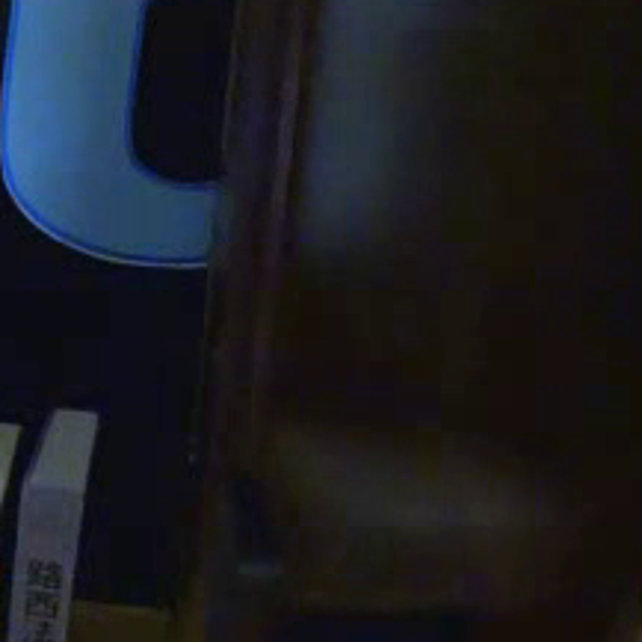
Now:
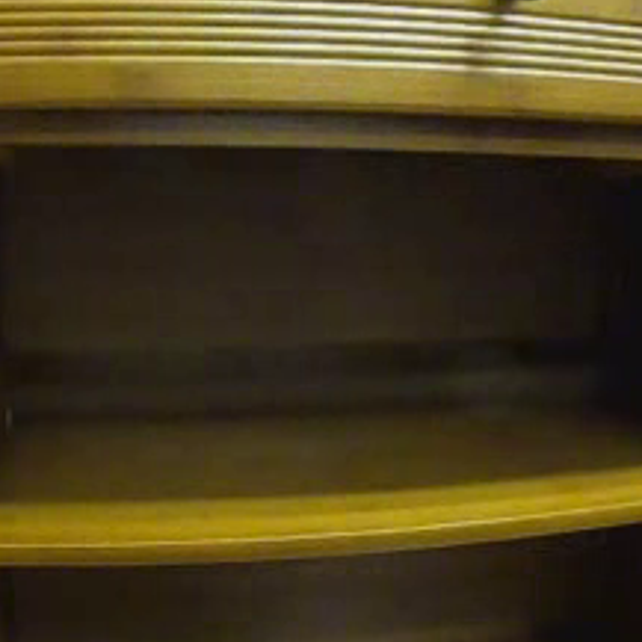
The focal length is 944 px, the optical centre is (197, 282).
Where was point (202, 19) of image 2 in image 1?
out of view
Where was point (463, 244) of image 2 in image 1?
out of view
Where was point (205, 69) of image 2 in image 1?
out of view
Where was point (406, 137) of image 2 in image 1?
out of view
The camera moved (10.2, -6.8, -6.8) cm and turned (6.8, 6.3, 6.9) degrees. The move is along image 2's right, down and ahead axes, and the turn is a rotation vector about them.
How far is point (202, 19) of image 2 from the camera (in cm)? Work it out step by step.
Same point in image 1: out of view, so can't triangulate
Depth ≈ 40.8 cm
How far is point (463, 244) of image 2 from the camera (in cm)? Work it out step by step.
Same point in image 1: out of view, so can't triangulate
Depth ≈ 78.7 cm
